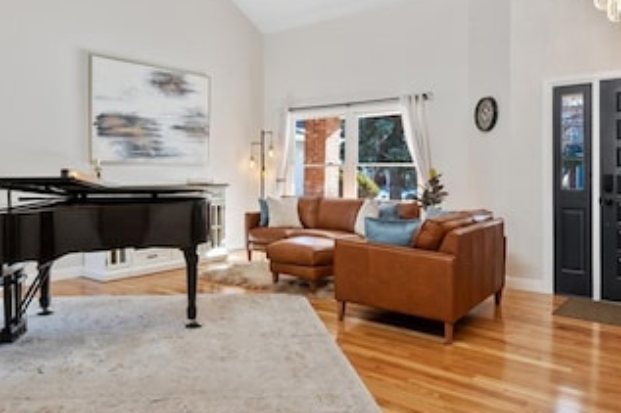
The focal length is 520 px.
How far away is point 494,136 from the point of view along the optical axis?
5.78 meters

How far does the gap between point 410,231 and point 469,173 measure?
8.07ft

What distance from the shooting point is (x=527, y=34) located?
5.16 m

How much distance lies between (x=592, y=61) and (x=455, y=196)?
203 cm

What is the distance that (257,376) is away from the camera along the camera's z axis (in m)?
2.96

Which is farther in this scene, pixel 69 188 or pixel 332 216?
pixel 332 216

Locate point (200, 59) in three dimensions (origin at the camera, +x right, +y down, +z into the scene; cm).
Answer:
(-150, -199, 678)

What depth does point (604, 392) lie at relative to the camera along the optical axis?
300 centimetres

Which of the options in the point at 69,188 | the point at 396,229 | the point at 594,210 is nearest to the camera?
the point at 69,188

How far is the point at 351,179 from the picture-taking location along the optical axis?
280 inches

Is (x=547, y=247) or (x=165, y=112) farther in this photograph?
(x=165, y=112)

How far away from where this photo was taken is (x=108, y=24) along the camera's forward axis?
558 cm

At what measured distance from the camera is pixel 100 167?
5.58 meters

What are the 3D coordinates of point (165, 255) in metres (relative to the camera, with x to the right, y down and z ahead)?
(-1.68, 0.54, 5.84)

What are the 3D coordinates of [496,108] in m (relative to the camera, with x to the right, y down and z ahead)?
(1.92, -1.06, 5.74)

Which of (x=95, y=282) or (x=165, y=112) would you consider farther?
(x=165, y=112)

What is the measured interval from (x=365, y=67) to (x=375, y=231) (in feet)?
11.4

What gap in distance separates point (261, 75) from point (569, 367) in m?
5.84

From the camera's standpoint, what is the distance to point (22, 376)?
2.80 m

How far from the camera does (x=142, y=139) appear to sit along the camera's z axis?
601cm

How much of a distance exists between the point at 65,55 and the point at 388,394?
4.59 meters

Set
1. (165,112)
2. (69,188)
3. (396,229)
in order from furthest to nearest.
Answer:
1. (165,112)
2. (396,229)
3. (69,188)

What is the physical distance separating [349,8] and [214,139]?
252 cm
